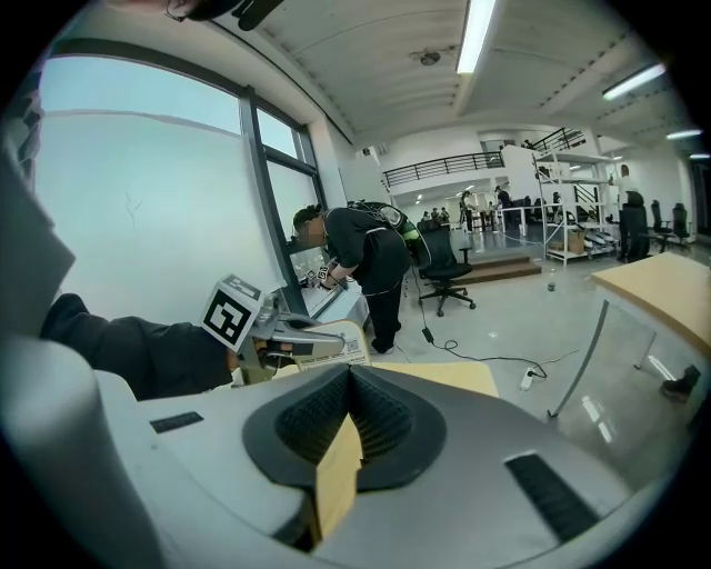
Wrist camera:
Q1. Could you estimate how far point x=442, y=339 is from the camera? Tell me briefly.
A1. Approximately 51.5 inches.

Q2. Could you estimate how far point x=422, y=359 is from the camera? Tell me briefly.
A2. Approximately 46.8 inches.

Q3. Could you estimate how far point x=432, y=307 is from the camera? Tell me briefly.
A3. Approximately 72.1 inches.

